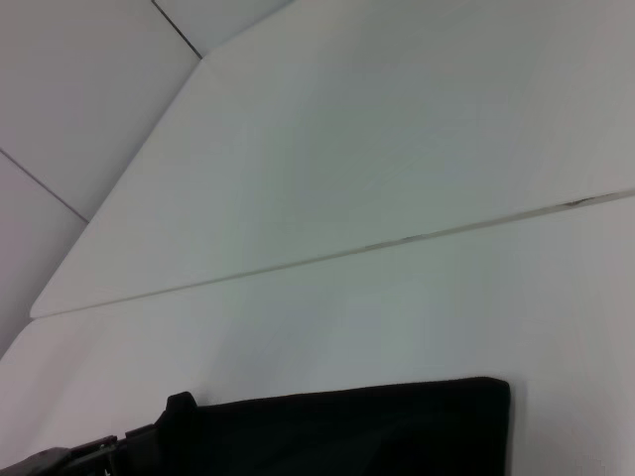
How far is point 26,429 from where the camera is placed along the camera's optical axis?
0.584 m

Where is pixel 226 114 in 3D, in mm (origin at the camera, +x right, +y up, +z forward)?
(-135, 176, 838)

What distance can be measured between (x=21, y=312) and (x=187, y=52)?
53.4 centimetres

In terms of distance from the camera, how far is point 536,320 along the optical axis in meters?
0.316

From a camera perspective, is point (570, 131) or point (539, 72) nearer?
point (570, 131)

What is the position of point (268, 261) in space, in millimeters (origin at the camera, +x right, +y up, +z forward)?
(-47, -18, 517)

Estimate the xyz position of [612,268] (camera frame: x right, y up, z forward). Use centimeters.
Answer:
(14.8, -1.4, 31.0)

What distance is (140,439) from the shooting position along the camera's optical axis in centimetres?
40.9

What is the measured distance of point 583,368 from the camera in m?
0.284

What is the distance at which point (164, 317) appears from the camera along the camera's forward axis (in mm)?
564

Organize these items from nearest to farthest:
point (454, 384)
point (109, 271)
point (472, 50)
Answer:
point (454, 384)
point (472, 50)
point (109, 271)

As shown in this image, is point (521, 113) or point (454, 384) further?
point (521, 113)

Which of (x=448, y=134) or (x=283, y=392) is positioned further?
(x=448, y=134)

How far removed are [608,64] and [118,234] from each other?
60.3 centimetres

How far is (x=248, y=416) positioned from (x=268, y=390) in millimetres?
22

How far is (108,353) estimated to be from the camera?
0.586 meters

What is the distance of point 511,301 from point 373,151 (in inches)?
9.34

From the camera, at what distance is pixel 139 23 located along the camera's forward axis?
1.020m

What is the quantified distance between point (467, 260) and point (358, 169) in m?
0.181

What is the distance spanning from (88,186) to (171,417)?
0.599 m

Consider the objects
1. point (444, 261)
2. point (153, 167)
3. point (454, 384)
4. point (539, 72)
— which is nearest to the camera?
point (454, 384)

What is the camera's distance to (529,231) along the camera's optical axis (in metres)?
0.360

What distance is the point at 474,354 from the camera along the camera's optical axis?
32.5cm
